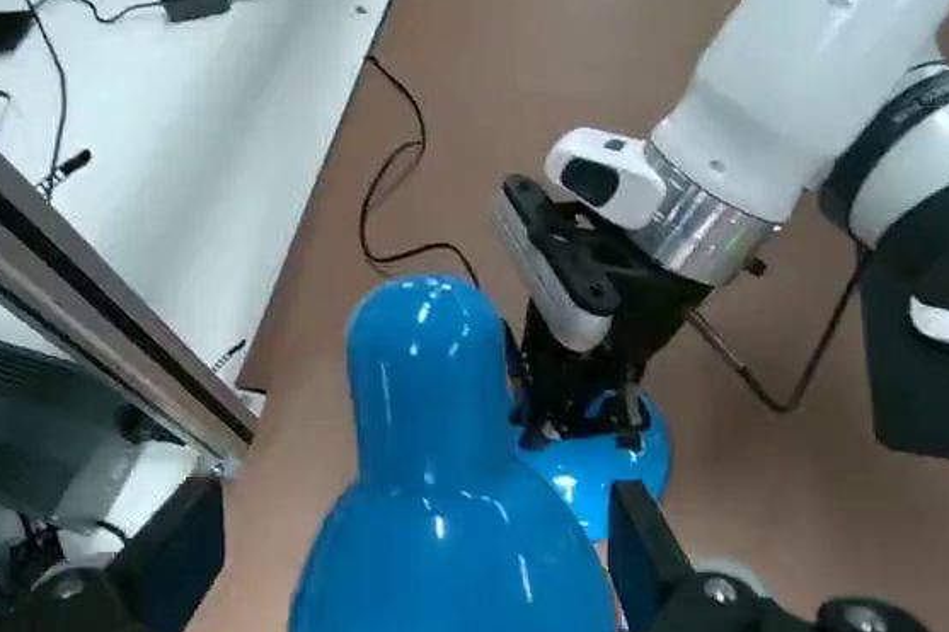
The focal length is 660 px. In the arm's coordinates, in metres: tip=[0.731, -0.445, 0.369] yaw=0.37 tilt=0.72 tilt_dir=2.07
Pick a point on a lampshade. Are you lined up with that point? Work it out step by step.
Lampshade: pixel (452, 554)
Where the gripper would land if lowered vertically: (438, 521)
Error right in the image ≈ 0.004 m
Error up in the image ≈ -0.009 m
Image right, in the arm's axes = (cos(yaw), sin(yaw)) = (cos(0.37), sin(0.37)) = (0.932, 0.362)
Image up, in the arm's axes = (-sin(yaw), cos(yaw)) = (-0.362, 0.932)
Move = error right · image right + error up · image up = 0.004 · (0.932, 0.362) + (-0.009) · (-0.362, 0.932) = (0.007, -0.007) m
Goal = tip + move = (0.731, -0.445) + (0.007, -0.007) = (0.738, -0.452) m
Length of the move = √(0.007² + (-0.007)²) = 0.010 m
Lined up (within 0.02 m)? 0.010 < 0.02, so yes
